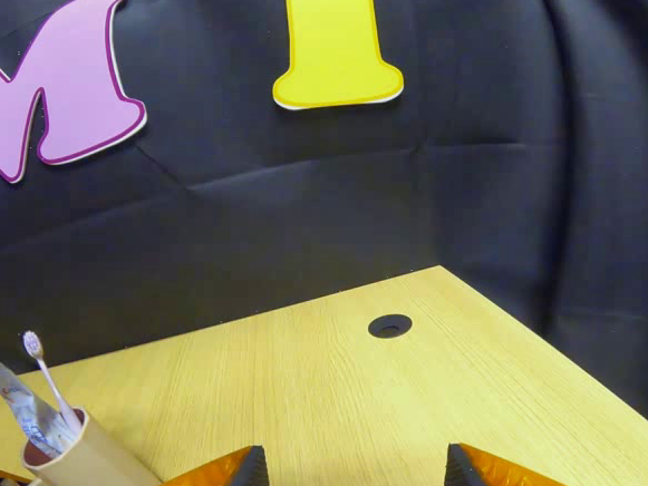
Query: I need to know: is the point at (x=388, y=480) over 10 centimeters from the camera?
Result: Yep.
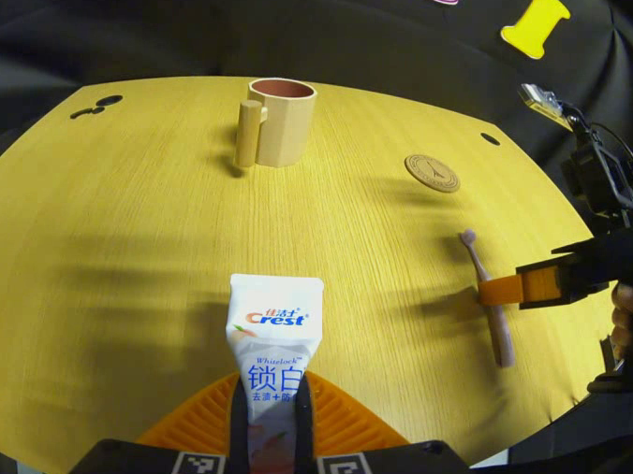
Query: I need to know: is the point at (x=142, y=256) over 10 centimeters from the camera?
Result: Yep.
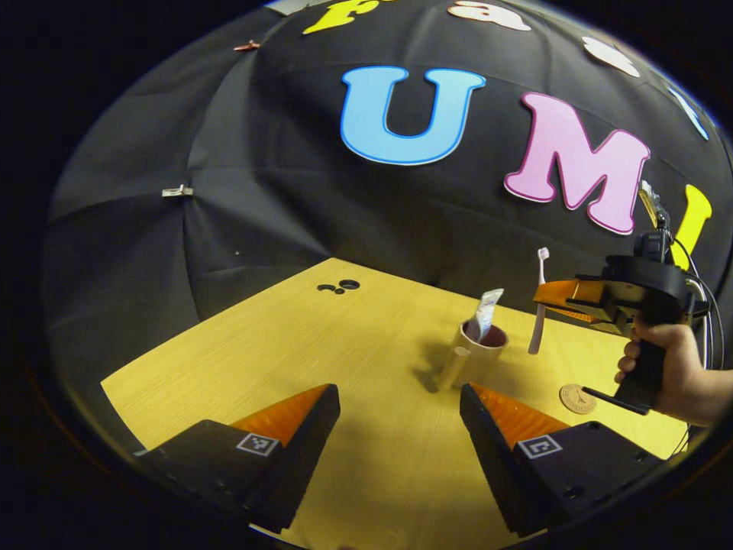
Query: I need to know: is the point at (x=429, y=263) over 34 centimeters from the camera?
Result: Yep.
